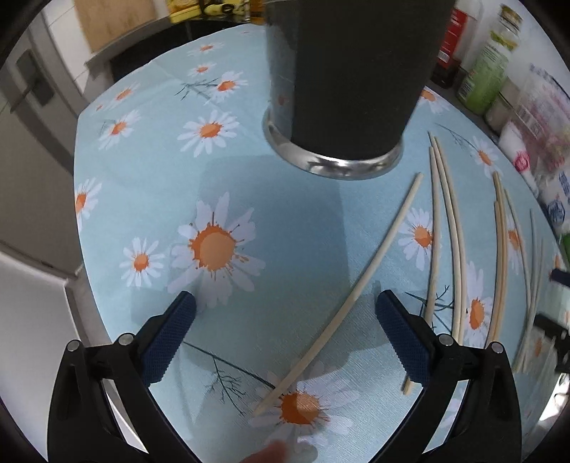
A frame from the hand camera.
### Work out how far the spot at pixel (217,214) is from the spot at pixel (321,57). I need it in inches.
4 inches.

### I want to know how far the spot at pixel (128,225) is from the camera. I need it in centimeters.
13 centimeters.

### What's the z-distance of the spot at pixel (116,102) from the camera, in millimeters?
202 millimeters.

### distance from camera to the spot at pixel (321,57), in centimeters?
8 centimeters.

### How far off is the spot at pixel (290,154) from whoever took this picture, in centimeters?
14 centimeters.

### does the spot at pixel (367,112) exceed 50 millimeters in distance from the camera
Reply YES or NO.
YES.

